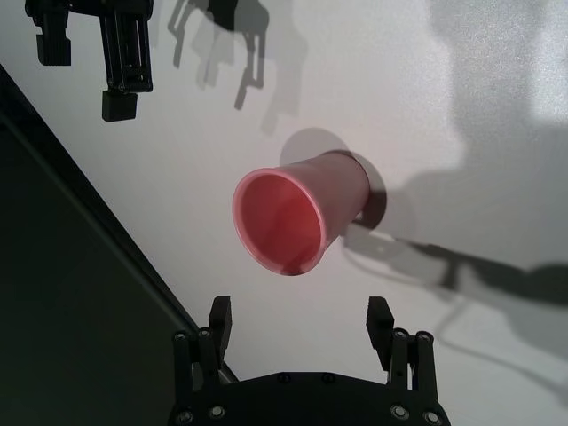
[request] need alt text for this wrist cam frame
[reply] A pink cup on a pale surface, seen from above a black robot gripper, with shadows around it.
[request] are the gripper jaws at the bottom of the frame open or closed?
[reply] The jaws are open, with a gap between them.
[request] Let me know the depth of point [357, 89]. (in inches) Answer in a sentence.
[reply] Its depth is about 9.3 in.
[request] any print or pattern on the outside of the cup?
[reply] None visible, it looks plain
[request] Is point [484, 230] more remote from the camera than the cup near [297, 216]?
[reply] no
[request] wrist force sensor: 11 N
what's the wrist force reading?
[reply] 11 N
